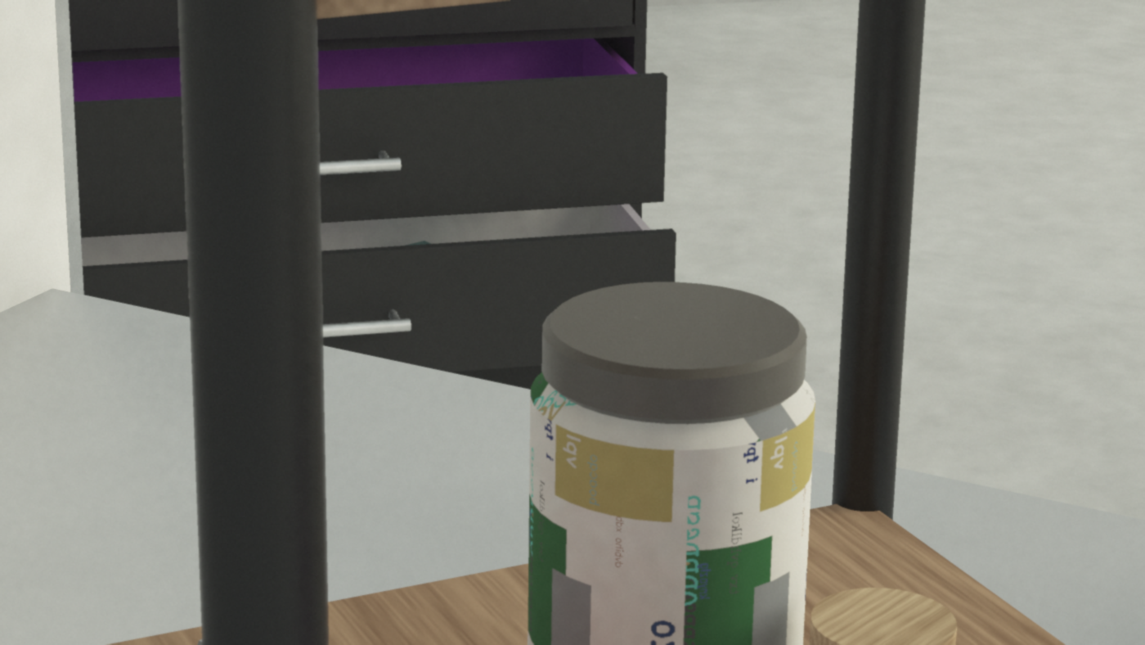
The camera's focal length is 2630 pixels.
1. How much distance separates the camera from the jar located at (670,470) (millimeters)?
About 666 millimeters.
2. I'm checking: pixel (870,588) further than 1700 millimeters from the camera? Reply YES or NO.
NO.
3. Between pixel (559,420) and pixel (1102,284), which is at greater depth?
Pixel (1102,284).
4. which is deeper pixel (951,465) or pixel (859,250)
Pixel (951,465).
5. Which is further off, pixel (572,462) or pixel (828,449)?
Pixel (828,449).
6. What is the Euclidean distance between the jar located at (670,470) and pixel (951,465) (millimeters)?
About 1896 millimeters.
